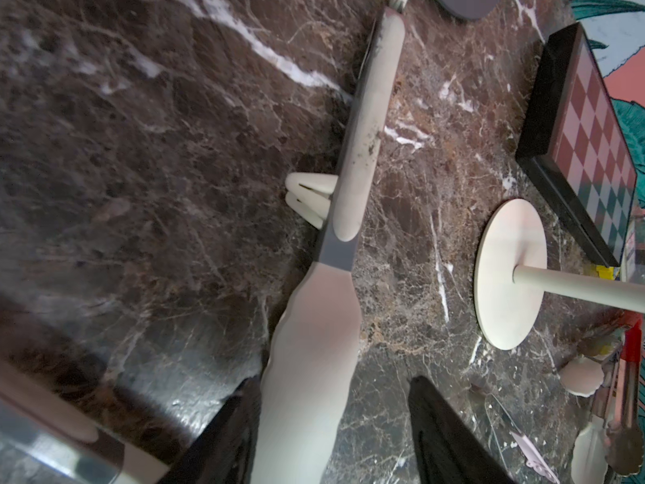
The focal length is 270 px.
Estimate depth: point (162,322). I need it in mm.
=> 118 millimetres
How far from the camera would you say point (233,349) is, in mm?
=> 134 millimetres
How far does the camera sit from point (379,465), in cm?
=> 19.0 centimetres
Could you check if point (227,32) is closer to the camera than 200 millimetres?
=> Yes
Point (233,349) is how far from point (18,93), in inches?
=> 4.7 inches
